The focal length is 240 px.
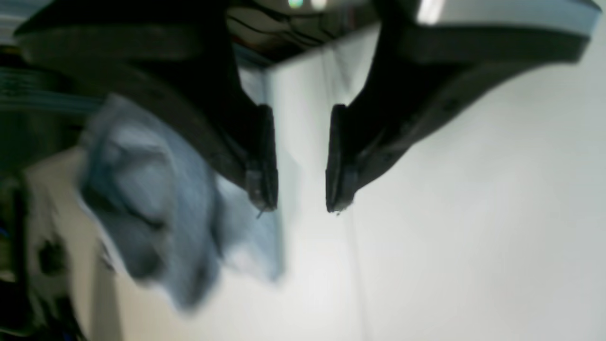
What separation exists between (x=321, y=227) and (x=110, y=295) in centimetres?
43.1

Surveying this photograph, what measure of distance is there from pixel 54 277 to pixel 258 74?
688 millimetres

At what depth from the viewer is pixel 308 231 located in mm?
201

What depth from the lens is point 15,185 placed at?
0.74 metres

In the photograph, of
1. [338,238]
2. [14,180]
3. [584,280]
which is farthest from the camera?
[14,180]

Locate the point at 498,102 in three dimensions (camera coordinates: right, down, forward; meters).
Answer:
(0.102, -0.035, 0.133)

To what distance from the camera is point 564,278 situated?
123 mm

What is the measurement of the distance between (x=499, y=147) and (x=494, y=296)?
81 millimetres

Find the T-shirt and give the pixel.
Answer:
[156, 213]

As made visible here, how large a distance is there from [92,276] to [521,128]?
2.038 feet

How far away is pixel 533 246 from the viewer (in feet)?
0.43

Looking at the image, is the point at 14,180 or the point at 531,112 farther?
the point at 14,180

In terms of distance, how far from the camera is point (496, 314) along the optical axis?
5.51 inches

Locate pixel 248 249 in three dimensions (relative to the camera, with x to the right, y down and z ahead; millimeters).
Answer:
(-50, 74, 225)

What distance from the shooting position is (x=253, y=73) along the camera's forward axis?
215 millimetres

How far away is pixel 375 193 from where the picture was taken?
0.553 feet

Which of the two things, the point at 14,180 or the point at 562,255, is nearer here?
the point at 562,255

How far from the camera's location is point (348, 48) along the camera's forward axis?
17.1 centimetres
